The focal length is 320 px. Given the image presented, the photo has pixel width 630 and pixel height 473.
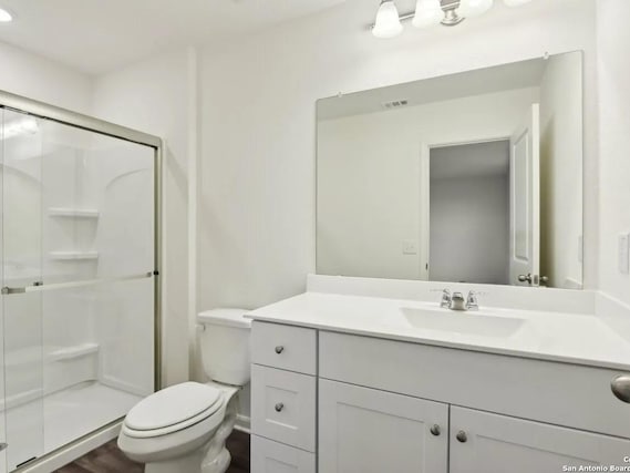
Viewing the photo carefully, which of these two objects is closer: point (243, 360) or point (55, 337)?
point (243, 360)

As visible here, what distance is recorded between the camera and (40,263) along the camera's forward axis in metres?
1.88

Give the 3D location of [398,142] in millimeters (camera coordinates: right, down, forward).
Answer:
(412, -464, 1557)

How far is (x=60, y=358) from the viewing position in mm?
2173

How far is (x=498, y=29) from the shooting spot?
52.7 inches

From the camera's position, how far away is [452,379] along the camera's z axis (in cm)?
93

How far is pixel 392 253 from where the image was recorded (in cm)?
156

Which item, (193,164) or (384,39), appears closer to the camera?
(384,39)

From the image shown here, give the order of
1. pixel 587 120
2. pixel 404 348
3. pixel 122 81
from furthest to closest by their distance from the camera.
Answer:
1. pixel 122 81
2. pixel 587 120
3. pixel 404 348

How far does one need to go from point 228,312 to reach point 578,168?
1.78 m

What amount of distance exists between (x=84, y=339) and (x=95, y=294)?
37cm

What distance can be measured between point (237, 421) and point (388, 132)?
6.15 feet

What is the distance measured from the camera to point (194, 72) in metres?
2.10

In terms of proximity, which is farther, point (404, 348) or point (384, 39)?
point (384, 39)

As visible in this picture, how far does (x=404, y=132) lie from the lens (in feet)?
5.06

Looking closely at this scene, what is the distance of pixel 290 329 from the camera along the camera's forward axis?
1.19 metres

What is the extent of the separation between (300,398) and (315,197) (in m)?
0.99

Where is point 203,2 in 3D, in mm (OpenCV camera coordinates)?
(-586, -1230, 1705)

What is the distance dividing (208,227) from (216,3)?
1.24 m

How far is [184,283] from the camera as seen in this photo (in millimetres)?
2101

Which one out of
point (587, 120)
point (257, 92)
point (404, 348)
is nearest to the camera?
point (404, 348)

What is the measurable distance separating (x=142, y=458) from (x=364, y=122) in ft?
5.75

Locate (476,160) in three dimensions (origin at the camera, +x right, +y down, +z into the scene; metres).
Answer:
(0.73, -0.34, 1.40)
